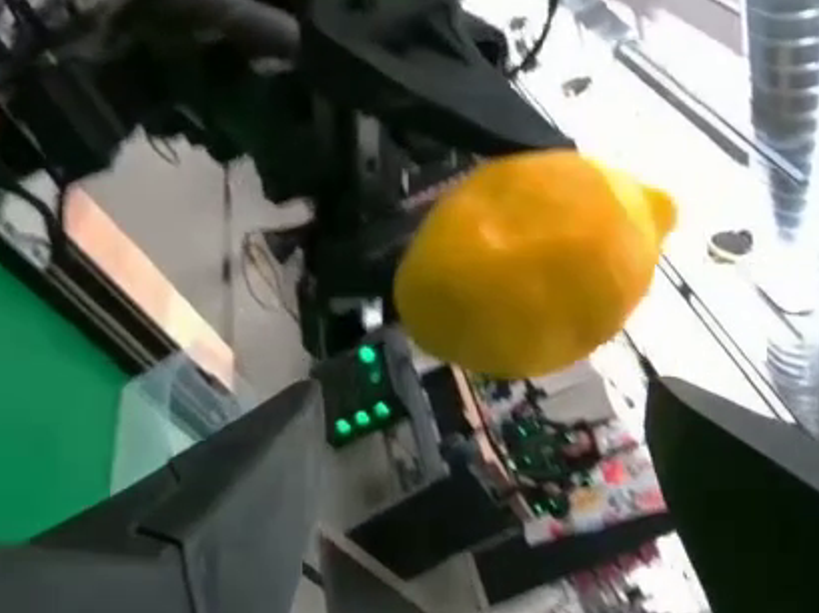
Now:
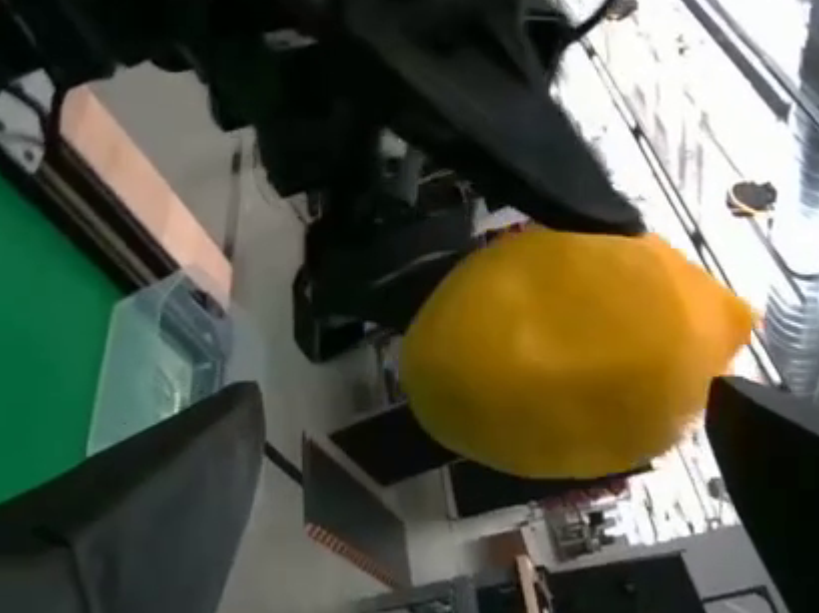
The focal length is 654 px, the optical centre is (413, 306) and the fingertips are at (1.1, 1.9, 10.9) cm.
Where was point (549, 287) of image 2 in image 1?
[499, 192]
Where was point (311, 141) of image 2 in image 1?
[299, 153]
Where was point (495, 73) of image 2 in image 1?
[443, 61]
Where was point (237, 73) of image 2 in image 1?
[231, 111]
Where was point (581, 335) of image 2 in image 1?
[529, 222]
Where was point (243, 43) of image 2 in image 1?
[232, 87]
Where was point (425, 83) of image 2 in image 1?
[385, 67]
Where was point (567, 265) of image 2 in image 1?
[512, 178]
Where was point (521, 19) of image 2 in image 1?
[460, 26]
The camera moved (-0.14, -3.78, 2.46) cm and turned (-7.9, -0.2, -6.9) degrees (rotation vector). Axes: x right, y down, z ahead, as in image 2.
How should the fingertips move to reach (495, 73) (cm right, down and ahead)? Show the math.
In image 1: (443, 61)
Lens distortion: small
Corrected for the turn = (443, 61) rotated by (7.9, 0.2, 6.9) degrees = (484, -42)
Parallax in y = -42 − 73 = -115 px
Pixels from centre = -42 − 306 = -348 px
Depth = (focal length × move down − pixels from centre × move ahead) / parallax = (654 × (-3.78) − (-348) × 2.46) / (-115) = (-2472.12 − (-856.08)) / (-115) = -1616.04 / (-115) = 14.1 cm
Right of the camera = (x − centre x) × depth / focal length = (495 − 413) × 14.1 / 654 = 1.8 cm
Down from the camera = (y − centre y) × depth / focal length = (73 − 306) × 14.1 / 654 = -5.0 cm
From the fingertips = (right, down, depth) − fingertips = (1.8, -5.0, 14.1) − (1.1, 1.9, 10.9) = (0.7, -6.9, 3.2) cm
Is that point where the fingertips would close? no
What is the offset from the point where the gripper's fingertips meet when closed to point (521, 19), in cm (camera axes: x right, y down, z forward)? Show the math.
In image 1: (460, 26)
Lens distortion: small
Corrected for the turn = (460, 26) rotated by (7.9, 0.2, 6.9) degrees = (507, -79)
Parallax in y = -79 − 19 = -98 px
Pixels from centre = -79 − 306 = -385 px
Depth = (focal length × move down − pixels from centre × move ahead) / parallax = (654 × (-3.78) − (-385) × 2.46) / (-98) = (-2472.12 − (-947.1)) / (-98) = -1525.02 / (-98) = 15.6 cm
Right of the camera = (x − centre x) × depth / focal length = (521 − 413) × 15.6 / 654 = 2.6 cm
Down from the camera = (y − centre y) × depth / focal length = (19 − 306) × 15.6 / 654 = -6.8 cm
From the fingertips = (right, down, depth) − fingertips = (2.6, -6.8, 15.6) − (1.1, 1.9, 10.9) = (1.5, -8.7, 4.7) cm
Is that point where the fingertips would close? no
